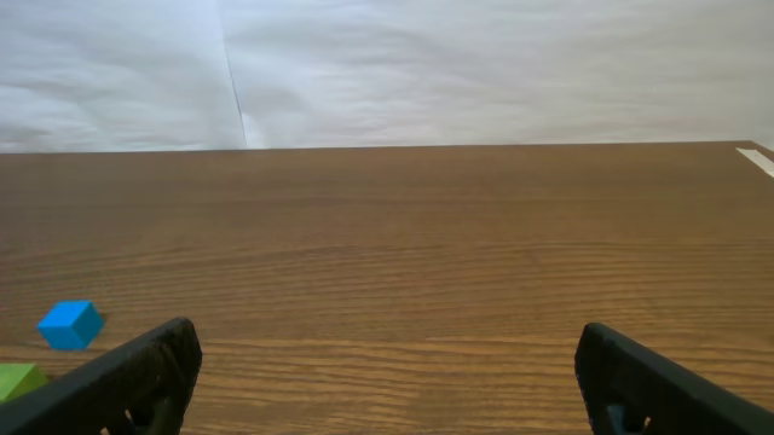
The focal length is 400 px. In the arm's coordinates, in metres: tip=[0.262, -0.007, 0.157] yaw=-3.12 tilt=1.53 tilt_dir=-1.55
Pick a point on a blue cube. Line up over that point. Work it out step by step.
Blue cube: at (70, 325)
Going straight down, the gripper lands: below the image
Gap right in the image ~ -0.247 m
Gap up in the image ~ 0.142 m
Image right, in the arm's axes = (cos(yaw), sin(yaw)) = (cos(-3.12), sin(-3.12)) = (-1.000, -0.022)
Image up, in the arm's axes = (-sin(yaw), cos(yaw)) = (0.022, -1.000)
Move = gap right * image right + gap up * image up = -0.247 * (-1.000, -0.022) + 0.142 * (0.022, -1.000) = (0.250, -0.137) m
New position = tip + move = (0.262, -0.007) + (0.250, -0.137) = (0.512, -0.144) m
Distance to move = sqrt(0.250**2 + (-0.137)**2) = 0.285 m
Lined up already (within 0.02 m)? 0.285 >= 0.02, so no
